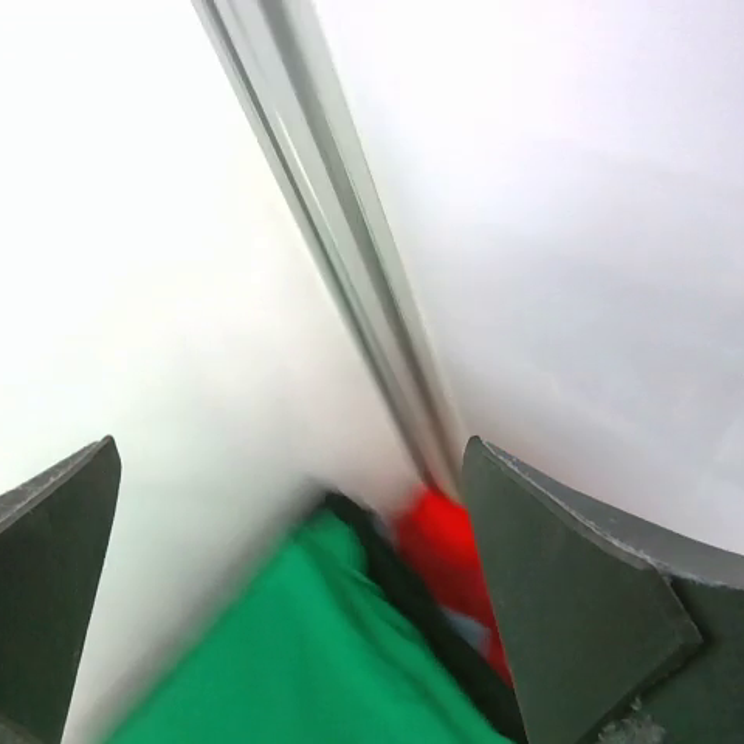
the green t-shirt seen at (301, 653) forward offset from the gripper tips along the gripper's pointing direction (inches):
0.7
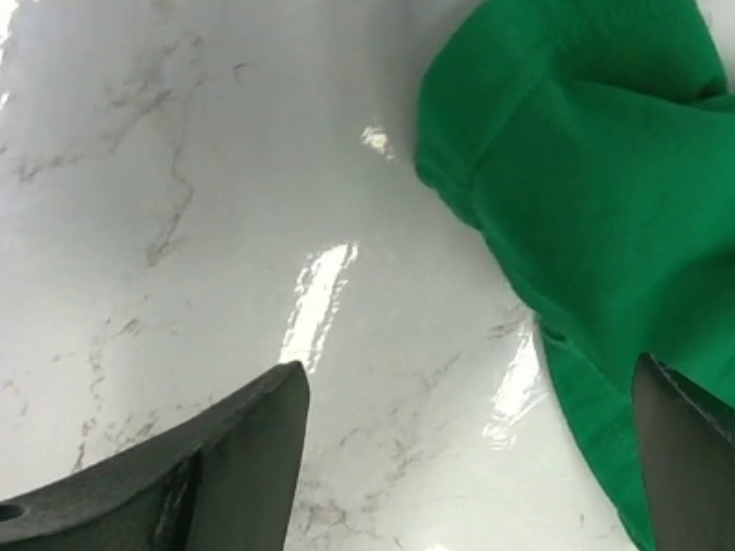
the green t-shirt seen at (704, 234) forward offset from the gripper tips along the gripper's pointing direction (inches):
2.0
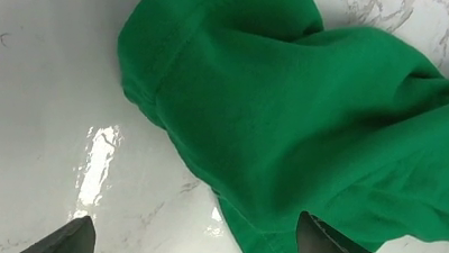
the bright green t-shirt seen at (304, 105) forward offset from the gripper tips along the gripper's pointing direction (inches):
2.2
